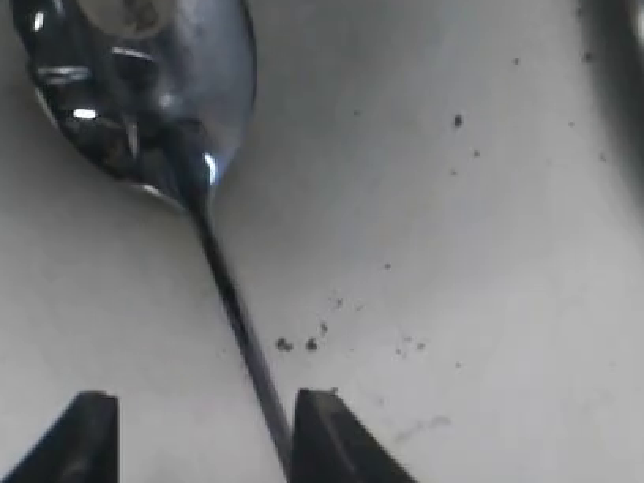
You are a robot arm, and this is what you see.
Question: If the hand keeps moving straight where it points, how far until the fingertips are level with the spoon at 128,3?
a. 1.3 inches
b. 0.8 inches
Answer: a. 1.3 inches

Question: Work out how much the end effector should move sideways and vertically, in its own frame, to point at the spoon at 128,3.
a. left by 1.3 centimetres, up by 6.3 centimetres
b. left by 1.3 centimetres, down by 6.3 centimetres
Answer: a. left by 1.3 centimetres, up by 6.3 centimetres

